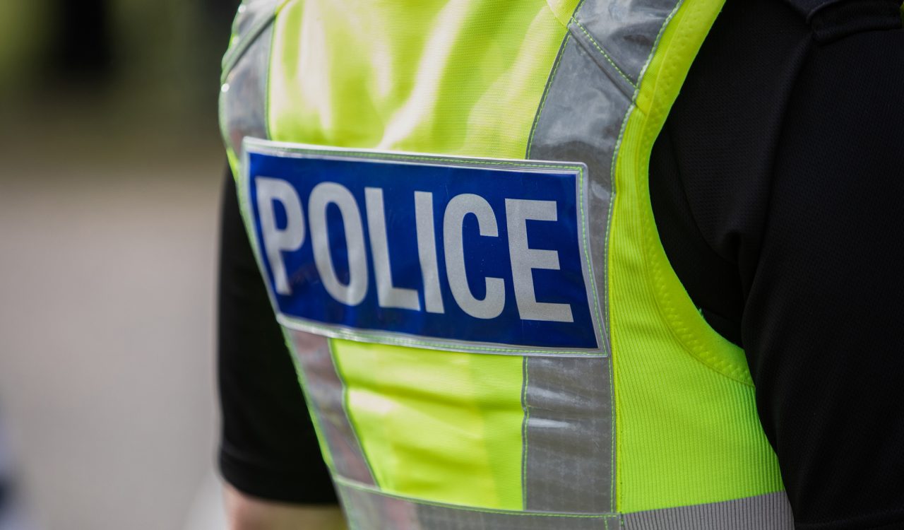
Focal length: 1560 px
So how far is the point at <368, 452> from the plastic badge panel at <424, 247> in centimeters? 19.4 centimetres.
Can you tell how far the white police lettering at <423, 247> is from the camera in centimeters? 111.2 centimetres.
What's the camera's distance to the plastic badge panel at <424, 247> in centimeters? 111.2 centimetres.
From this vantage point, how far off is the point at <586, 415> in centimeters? 108.9 centimetres.
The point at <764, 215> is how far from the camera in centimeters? 97.6 centimetres.
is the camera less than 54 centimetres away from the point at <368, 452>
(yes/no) No.
